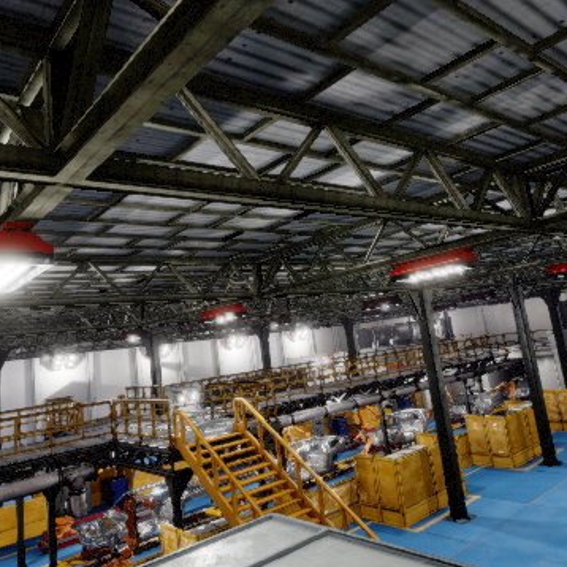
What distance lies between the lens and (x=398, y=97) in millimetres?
5497

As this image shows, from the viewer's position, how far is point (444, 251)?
32.0 feet

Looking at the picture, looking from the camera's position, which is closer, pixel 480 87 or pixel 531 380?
pixel 480 87

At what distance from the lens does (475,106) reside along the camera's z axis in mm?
5875

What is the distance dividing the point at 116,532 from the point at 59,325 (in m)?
10.9

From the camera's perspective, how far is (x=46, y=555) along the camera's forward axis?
19780 millimetres

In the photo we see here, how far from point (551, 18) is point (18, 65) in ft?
15.1

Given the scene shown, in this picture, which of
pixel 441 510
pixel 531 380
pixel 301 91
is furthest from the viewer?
pixel 531 380

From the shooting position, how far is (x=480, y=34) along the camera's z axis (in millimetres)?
4448

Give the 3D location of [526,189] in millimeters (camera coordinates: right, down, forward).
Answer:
(4115, -1633, 8537)

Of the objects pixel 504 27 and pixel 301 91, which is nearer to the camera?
pixel 504 27

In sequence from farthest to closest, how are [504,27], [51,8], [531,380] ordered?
[531,380]
[504,27]
[51,8]

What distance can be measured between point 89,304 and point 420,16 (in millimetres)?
9251

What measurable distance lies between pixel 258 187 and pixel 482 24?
7.80 feet

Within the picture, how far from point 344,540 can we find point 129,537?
13.2 meters

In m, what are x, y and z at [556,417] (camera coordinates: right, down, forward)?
(15.49, 7.46, 29.43)

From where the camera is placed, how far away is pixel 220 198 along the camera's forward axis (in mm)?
4479

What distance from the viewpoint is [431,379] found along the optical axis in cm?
1871

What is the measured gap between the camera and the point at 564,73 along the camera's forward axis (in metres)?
5.27

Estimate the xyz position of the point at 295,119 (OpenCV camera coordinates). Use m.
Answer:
(0.12, -1.78, 5.34)

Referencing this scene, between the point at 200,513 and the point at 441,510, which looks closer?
the point at 441,510

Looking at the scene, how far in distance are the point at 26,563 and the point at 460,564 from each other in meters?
19.8

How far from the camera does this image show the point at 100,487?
85.9 ft
